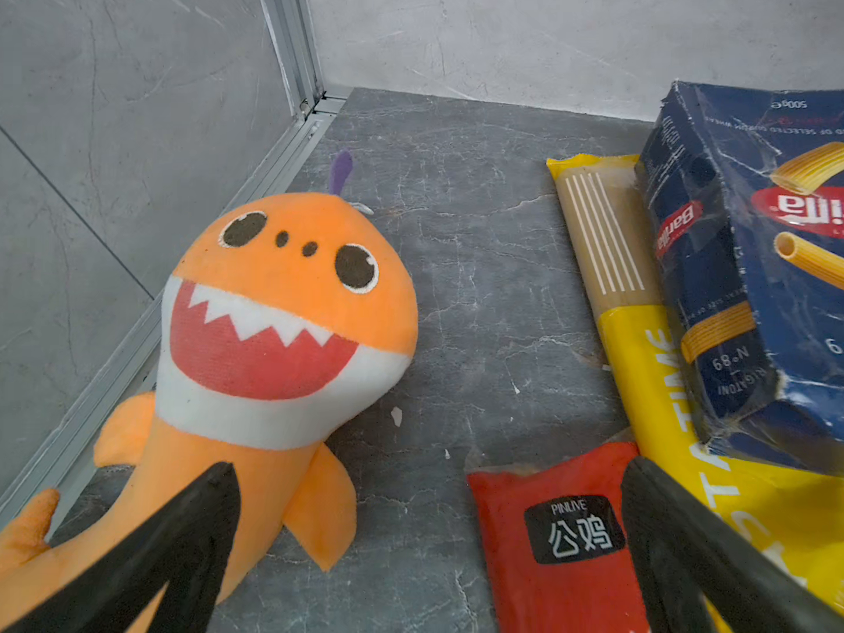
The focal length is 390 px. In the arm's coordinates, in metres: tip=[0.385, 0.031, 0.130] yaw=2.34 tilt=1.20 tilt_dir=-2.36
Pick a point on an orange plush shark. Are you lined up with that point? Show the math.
Orange plush shark: at (266, 322)
Spot straight below the gripper: (435, 565)
Offset right in the picture ≈ -0.065 m
Offset up in the picture ≈ 0.065 m
Picture right, in the arm's axes = (cos(yaw), sin(yaw)) = (cos(2.34), sin(2.34)) = (-0.696, 0.718)
Picture up, in the arm's axes = (-sin(yaw), cos(yaw)) = (-0.718, -0.696)
Move = offset right · picture right + offset up · picture up = -0.065 · (-0.696, 0.718) + 0.065 · (-0.718, -0.696) = (-0.001, -0.092) m
Goal = tip + move = (0.385, 0.031) + (-0.001, -0.092) = (0.384, -0.061) m
Length of the move = √((-0.001)² + (-0.092)²) = 0.092 m
Lined up (within 0.02 m)? 0.092 ≥ 0.02, so no
